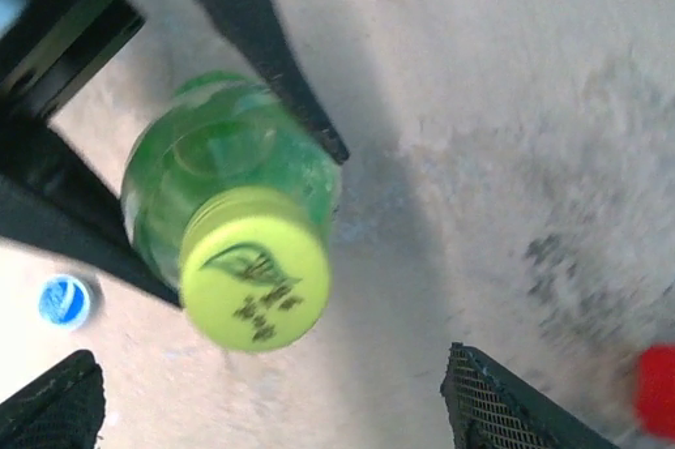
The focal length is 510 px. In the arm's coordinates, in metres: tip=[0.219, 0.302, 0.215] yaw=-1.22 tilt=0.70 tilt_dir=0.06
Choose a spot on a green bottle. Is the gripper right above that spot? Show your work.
Green bottle: at (227, 210)
Spot straight below the gripper: (268, 370)
Offset right in the image ≈ -0.009 m
Offset up in the image ≈ 0.031 m
Image right, in the arm's axes = (cos(yaw), sin(yaw)) = (cos(-1.22), sin(-1.22)) = (0.344, -0.939)
Image up, in the arm's axes = (-sin(yaw), cos(yaw)) = (0.939, 0.344)
Move = offset right × image right + offset up × image up = -0.009 × (0.344, -0.939) + 0.031 × (0.939, 0.344) = (0.026, 0.019) m
Goal = tip + move = (0.219, 0.302) + (0.026, 0.019) = (0.245, 0.321) m
Length of the move = √(0.026² + 0.019²) = 0.032 m
Lined up (within 0.02 m)? 0.032 ≥ 0.02, so no
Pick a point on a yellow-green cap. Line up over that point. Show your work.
Yellow-green cap: at (253, 256)
Spot straight below the gripper: (268, 370)
Offset right in the image ≈ -0.005 m
Offset up in the image ≈ 0.022 m
Image right, in the arm's axes = (cos(yaw), sin(yaw)) = (cos(-1.22), sin(-1.22)) = (0.344, -0.939)
Image up, in the arm's axes = (-sin(yaw), cos(yaw)) = (0.939, 0.344)
Move = offset right × image right + offset up × image up = -0.005 × (0.344, -0.939) + 0.022 × (0.939, 0.344) = (0.019, 0.012) m
Goal = tip + move = (0.219, 0.302) + (0.019, 0.012) = (0.238, 0.314) m
Length of the move = √(0.019² + 0.012²) = 0.022 m
Lined up already (within 0.02 m)? 0.022 ≥ 0.02, so no
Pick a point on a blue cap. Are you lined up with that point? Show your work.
Blue cap: at (67, 295)
Spot straight below the gripper: (268, 370)
Offset right in the image ≈ -0.067 m
Offset up in the image ≈ 0.015 m
Image right, in the arm's axes = (cos(yaw), sin(yaw)) = (cos(-1.22), sin(-1.22)) = (0.344, -0.939)
Image up, in the arm's axes = (-sin(yaw), cos(yaw)) = (0.939, 0.344)
Move = offset right × image right + offset up × image up = -0.067 × (0.344, -0.939) + 0.015 × (0.939, 0.344) = (-0.009, 0.068) m
Goal = tip + move = (0.219, 0.302) + (-0.009, 0.068) = (0.210, 0.370) m
Length of the move = √((-0.009)² + 0.068²) = 0.069 m
Lined up (within 0.02 m)? 0.069 ≥ 0.02, so no
